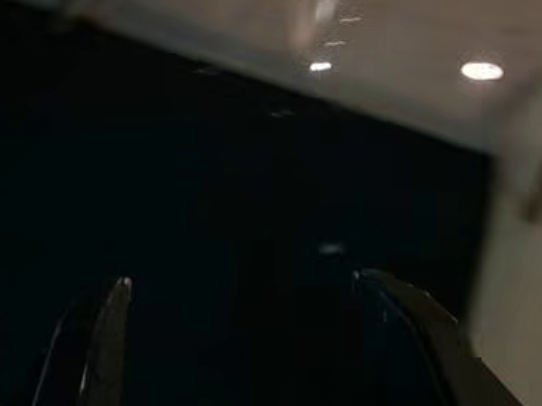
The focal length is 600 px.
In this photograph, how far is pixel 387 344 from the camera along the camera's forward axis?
9.4 centimetres

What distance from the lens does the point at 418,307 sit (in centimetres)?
9.3

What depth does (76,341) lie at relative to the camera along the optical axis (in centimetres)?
8.3

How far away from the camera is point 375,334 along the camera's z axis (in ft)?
0.334
